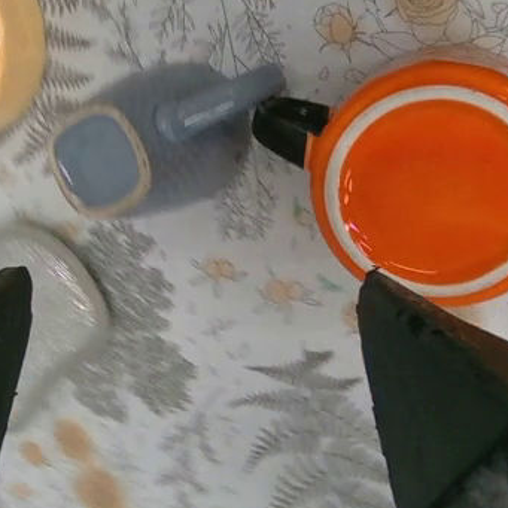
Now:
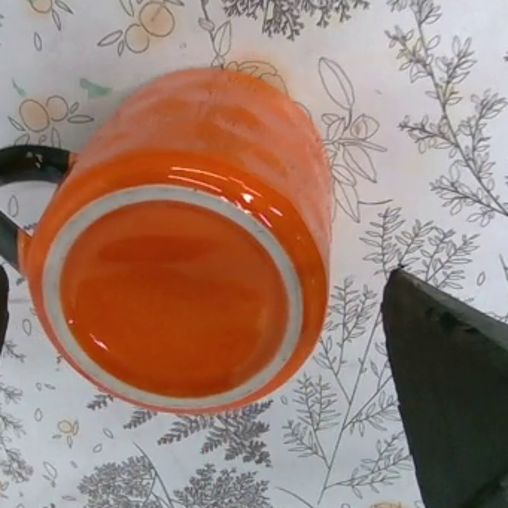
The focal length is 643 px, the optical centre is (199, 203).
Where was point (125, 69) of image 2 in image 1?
hidden
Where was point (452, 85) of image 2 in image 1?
out of view
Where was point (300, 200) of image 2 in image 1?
hidden
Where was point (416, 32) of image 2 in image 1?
out of view
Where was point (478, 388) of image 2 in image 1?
on the gripper
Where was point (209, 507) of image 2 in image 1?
out of view
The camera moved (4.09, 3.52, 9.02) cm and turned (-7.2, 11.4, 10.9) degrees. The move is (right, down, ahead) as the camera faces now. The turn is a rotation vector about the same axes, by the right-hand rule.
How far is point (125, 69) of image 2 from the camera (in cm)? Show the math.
In image 1: hidden, so can't triangulate
Estimated depth ≈ 23.2 cm
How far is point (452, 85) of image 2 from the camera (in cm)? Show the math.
In image 1: out of view, so can't triangulate
Estimated depth ≈ 21.8 cm
